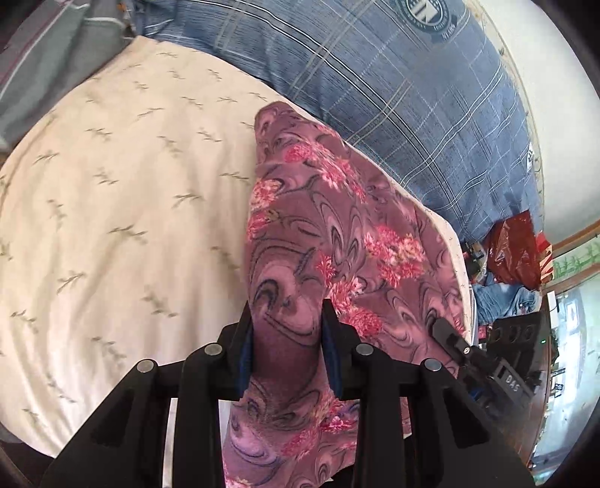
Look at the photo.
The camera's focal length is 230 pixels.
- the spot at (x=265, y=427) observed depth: 84 mm
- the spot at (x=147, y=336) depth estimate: 113 mm
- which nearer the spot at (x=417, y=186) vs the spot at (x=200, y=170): the spot at (x=200, y=170)
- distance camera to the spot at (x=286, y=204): 118 mm
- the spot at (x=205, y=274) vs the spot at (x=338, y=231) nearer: the spot at (x=338, y=231)
